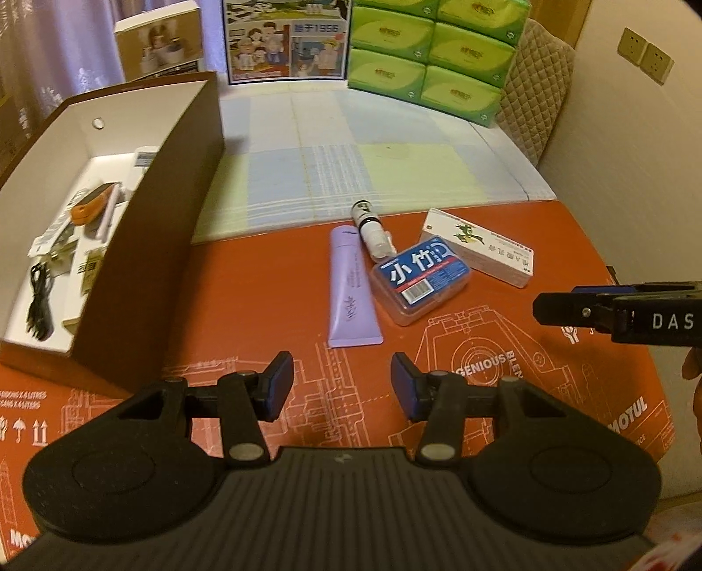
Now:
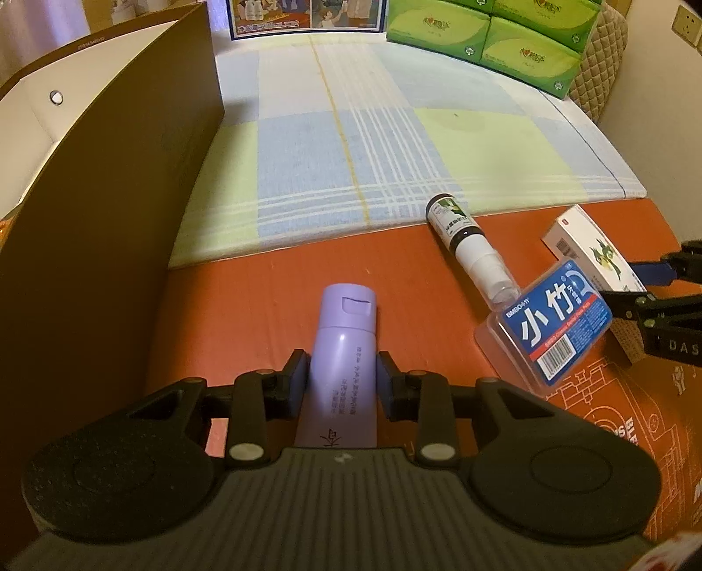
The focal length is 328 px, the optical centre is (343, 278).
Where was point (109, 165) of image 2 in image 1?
[169, 177]
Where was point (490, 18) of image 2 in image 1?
[426, 67]
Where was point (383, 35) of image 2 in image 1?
[345, 83]
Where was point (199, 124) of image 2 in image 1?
[211, 155]
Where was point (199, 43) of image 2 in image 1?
[212, 101]
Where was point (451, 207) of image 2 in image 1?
[363, 207]
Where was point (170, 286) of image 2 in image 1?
[192, 254]
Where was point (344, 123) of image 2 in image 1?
[307, 156]
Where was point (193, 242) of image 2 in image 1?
[206, 229]
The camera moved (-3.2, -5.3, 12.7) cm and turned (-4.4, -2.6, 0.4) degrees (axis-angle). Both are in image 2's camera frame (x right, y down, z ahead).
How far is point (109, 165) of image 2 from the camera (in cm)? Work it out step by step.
Match in image 1: (169, 177)
Lens distortion: too large to triangulate
Depth by eye ≈ 11.4 cm
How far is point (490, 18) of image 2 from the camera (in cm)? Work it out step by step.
Match in image 1: (426, 67)
Lens distortion: too large to triangulate
Depth by eye ≈ 28.2 cm
